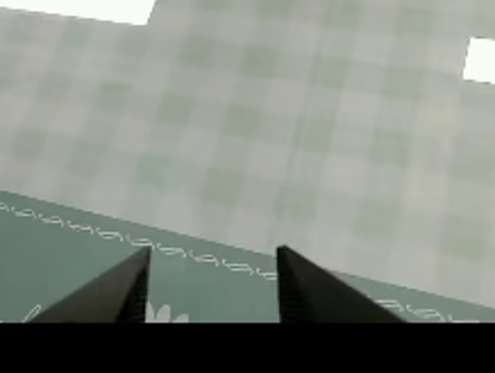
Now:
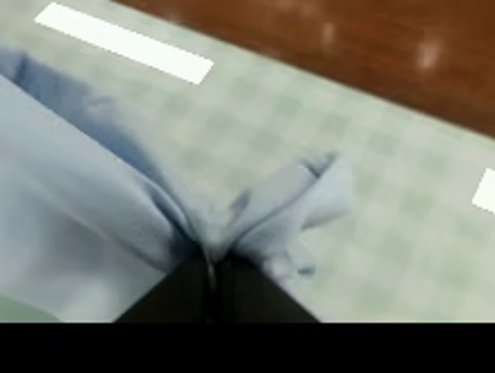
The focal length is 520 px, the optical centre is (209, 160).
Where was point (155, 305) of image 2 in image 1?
on the gripper
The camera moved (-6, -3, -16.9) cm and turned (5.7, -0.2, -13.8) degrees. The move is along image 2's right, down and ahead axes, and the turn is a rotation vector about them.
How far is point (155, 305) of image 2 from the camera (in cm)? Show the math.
In image 1: it moves with the camera, so can't triangulate
Estimated depth ≈ 14.0 cm
